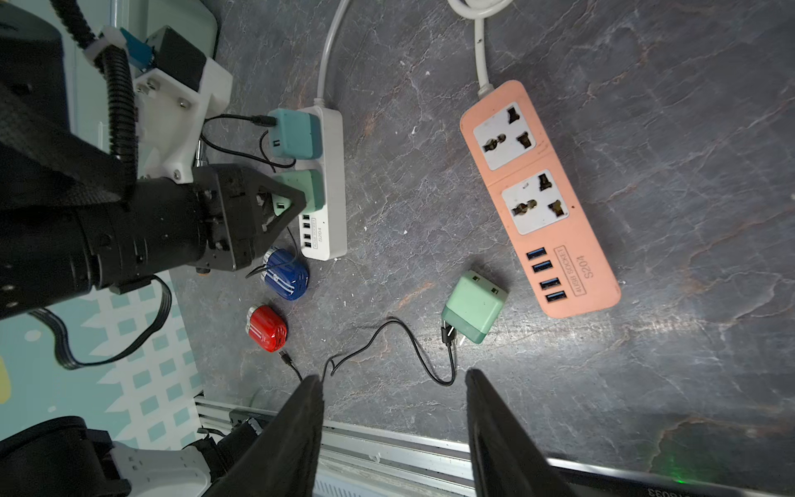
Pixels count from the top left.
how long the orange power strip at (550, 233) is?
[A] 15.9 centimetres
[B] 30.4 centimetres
[A] 15.9 centimetres
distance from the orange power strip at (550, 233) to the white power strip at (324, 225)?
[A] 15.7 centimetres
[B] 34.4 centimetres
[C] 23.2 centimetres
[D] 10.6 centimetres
[C] 23.2 centimetres
